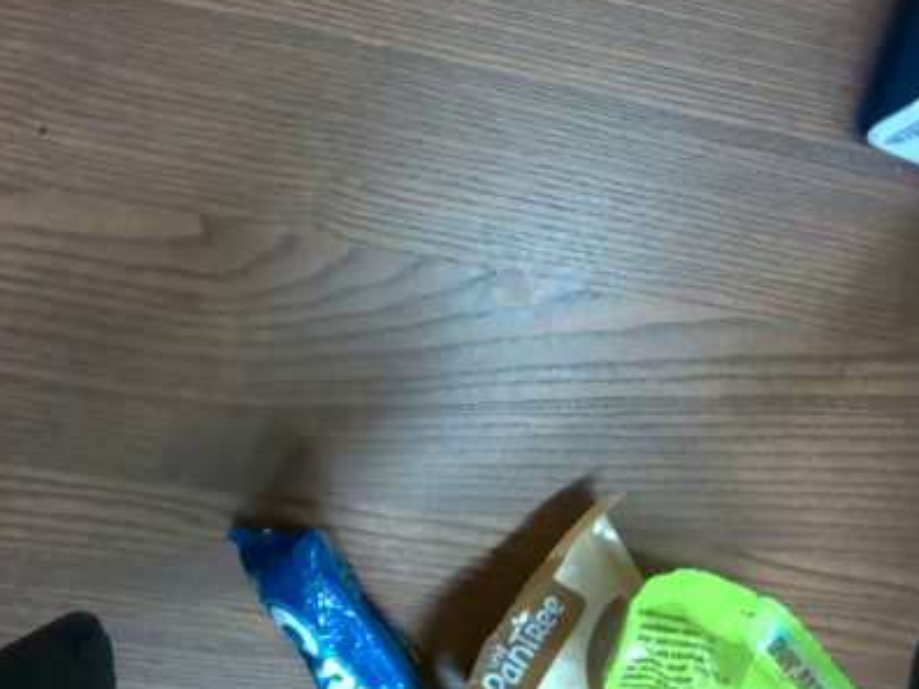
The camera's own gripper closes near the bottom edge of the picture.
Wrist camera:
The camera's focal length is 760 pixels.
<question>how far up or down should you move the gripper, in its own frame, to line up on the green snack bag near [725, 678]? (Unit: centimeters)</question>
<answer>17.2cm down.</answer>
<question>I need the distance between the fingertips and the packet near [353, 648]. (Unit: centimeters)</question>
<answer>About 25.2cm.</answer>
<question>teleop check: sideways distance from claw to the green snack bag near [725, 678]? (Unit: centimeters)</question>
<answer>9.4cm to the right.</answer>
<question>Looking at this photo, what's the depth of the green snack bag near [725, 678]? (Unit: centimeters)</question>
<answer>About 31.2cm.</answer>
